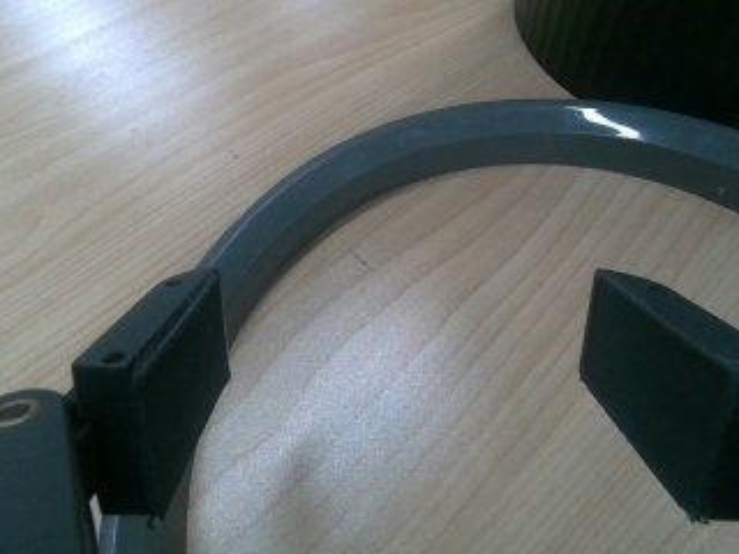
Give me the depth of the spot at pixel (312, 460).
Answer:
14.2 cm
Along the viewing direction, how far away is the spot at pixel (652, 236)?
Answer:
18.1 cm
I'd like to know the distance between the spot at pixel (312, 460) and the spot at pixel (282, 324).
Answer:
4.5 cm
